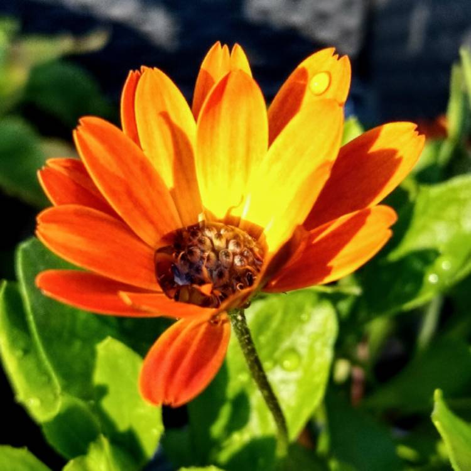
larger camera distance the flower disc floret located at (208, 264) or the red-tipped petal located at (336, 249): flower disc floret
sensor-to-flower stem located at (260, 378) distance (centimeters): 13.7
distant one of pixel (434, 241), pixel (26, 251): pixel (434, 241)
the orange petal located at (168, 139) distance to camera (centimeters): 13.9
pixel (230, 283) depth estimate (centimeters): 15.6
depth reading for pixel (48, 363) (centimeters): 15.7
